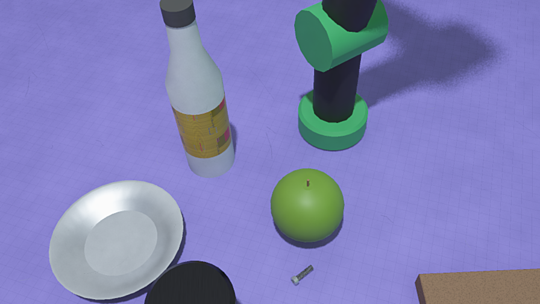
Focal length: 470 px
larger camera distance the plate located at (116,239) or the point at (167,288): plate located at (116,239)
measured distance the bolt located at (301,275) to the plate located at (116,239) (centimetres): 21.3
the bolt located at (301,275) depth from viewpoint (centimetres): 49.3
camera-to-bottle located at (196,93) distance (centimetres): 47.3
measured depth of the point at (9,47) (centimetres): 76.2
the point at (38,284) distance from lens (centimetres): 50.6
